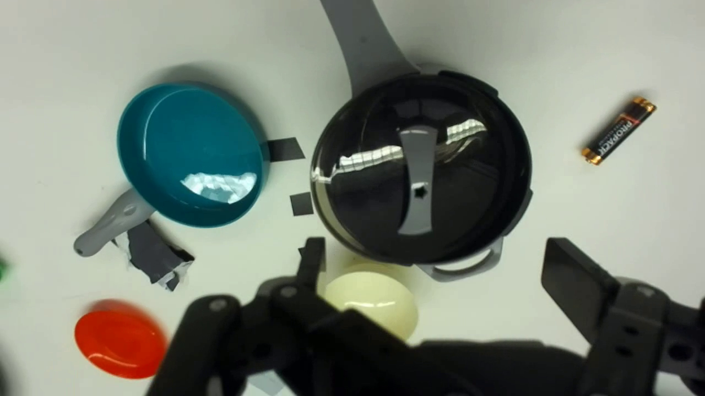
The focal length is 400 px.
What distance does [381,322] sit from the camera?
348 millimetres

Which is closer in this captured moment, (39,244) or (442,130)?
(442,130)

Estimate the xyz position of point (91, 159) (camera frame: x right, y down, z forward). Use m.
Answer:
(-0.219, -0.033, 0.337)

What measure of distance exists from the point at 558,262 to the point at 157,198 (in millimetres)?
297

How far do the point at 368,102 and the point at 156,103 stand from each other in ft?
0.621

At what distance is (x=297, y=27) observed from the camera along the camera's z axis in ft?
0.890

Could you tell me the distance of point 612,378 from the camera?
2.93 inches

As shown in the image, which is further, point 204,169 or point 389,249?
point 204,169

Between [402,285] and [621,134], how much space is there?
18.4 centimetres

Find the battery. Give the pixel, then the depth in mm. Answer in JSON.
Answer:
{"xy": [618, 131], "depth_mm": 262}

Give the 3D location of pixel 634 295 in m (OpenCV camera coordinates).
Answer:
(0.077, 0.027, 0.111)

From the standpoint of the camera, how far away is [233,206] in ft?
1.088

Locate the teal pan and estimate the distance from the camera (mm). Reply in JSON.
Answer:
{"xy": [192, 153], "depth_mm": 320}

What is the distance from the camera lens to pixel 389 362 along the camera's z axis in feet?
0.269

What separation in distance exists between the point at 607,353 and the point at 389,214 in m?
0.143

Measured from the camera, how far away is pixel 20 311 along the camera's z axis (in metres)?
0.432

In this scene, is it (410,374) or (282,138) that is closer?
(410,374)

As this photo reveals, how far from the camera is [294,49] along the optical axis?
10.93 inches

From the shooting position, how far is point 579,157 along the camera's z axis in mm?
286
